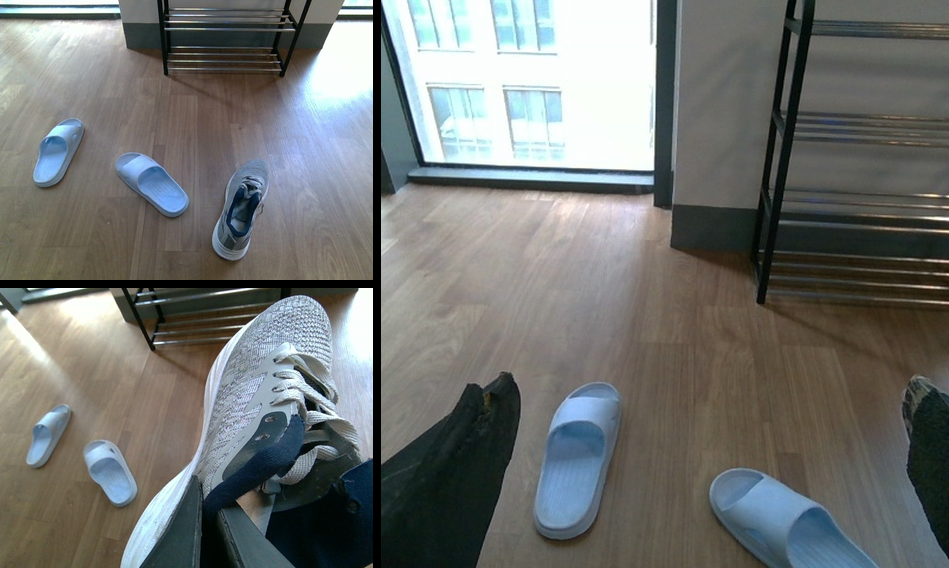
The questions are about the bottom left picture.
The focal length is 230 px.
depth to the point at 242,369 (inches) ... 6.0
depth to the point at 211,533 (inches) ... 3.2
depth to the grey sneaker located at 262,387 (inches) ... 4.9
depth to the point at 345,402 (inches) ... 24.8
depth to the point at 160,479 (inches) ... 25.5
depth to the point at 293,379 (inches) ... 4.6
